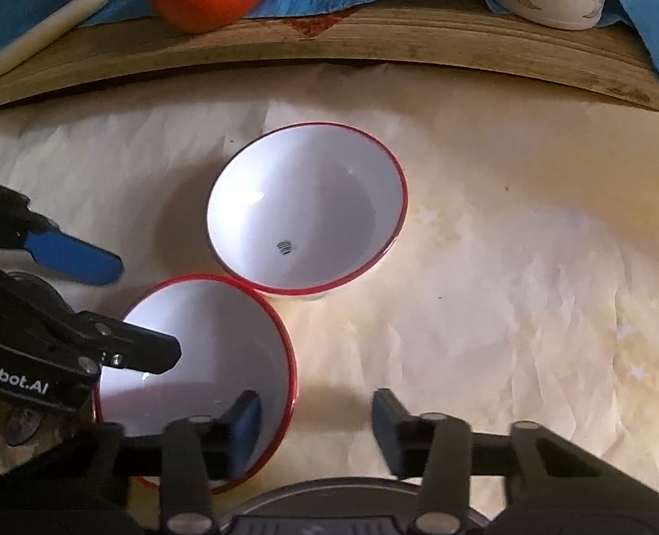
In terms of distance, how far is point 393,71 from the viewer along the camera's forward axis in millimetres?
222

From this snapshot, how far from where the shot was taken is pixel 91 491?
0.182 ft

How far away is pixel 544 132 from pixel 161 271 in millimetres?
211

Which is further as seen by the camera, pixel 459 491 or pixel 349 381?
pixel 349 381

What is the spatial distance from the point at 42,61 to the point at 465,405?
0.322 meters

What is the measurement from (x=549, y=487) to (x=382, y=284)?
13.9 centimetres

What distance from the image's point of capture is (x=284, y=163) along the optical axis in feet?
0.654

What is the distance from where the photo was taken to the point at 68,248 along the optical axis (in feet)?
0.613

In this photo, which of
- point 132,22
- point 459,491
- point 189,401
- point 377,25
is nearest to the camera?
point 459,491

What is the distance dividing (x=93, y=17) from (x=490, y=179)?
0.274 meters

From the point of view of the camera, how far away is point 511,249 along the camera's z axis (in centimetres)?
19.4

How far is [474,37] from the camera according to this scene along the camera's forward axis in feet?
0.562

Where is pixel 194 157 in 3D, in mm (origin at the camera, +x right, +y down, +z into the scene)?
(-78, -65, 235)

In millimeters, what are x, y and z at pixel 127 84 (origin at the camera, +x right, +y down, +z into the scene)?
(-144, -136, 266)

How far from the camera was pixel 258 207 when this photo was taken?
20.3 cm

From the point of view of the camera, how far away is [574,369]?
0.167m

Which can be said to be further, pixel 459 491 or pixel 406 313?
pixel 406 313
